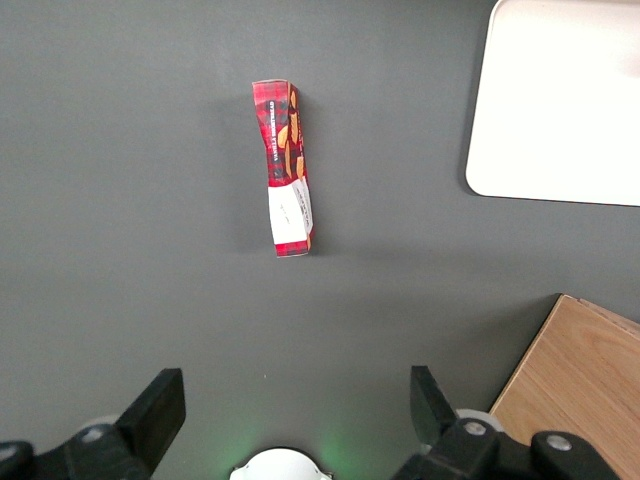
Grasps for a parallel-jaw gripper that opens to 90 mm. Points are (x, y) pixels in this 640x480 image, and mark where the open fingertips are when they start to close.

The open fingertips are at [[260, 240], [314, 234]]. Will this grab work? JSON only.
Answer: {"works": false, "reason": "off_balance"}

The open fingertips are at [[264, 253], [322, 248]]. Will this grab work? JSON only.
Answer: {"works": false, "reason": "off_balance"}

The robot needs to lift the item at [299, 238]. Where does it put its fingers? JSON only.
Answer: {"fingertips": [[254, 171], [310, 169]]}

